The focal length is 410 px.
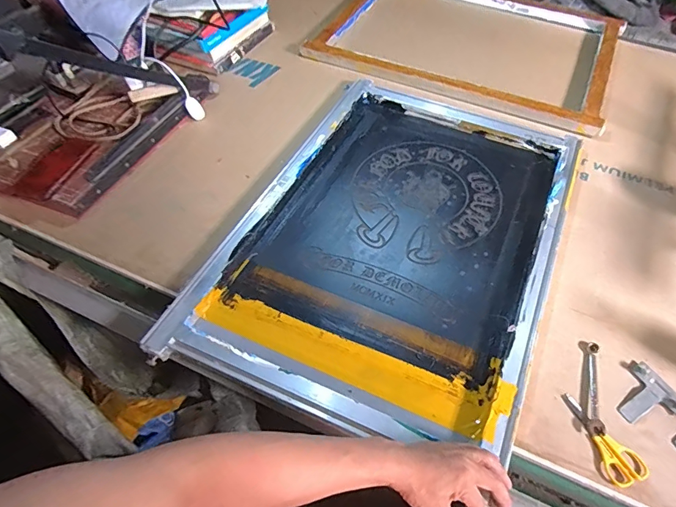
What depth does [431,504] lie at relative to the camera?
0.442 m

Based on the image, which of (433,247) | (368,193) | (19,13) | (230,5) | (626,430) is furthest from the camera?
(19,13)

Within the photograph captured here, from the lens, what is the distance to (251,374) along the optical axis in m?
0.599

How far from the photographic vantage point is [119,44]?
1.197 m

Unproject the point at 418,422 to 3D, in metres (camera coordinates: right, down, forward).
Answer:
(0.112, 0.233, 0.550)

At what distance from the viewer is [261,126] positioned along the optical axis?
99.7cm

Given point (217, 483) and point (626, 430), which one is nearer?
point (217, 483)

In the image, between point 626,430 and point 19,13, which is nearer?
point 626,430

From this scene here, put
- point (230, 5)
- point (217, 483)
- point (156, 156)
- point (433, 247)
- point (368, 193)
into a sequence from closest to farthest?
point (217, 483) < point (433, 247) < point (368, 193) < point (156, 156) < point (230, 5)

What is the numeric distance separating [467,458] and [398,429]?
10.2 cm

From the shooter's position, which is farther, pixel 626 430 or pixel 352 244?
pixel 352 244

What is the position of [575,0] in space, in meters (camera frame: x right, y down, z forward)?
(1.002, -1.061, 1.704)

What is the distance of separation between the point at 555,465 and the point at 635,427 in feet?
0.435

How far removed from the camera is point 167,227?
81.5 centimetres

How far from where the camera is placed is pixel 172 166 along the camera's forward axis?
0.910 m

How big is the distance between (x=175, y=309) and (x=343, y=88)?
66.1cm

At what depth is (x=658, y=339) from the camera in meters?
0.611

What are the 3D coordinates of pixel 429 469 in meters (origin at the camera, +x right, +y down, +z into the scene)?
(0.104, 0.245, 0.451)

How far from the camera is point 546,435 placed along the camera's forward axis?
0.538 meters

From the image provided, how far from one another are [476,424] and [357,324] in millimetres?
230

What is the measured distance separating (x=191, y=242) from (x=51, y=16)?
96.0cm

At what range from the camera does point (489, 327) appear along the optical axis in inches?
25.02

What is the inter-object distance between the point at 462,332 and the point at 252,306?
0.343 m
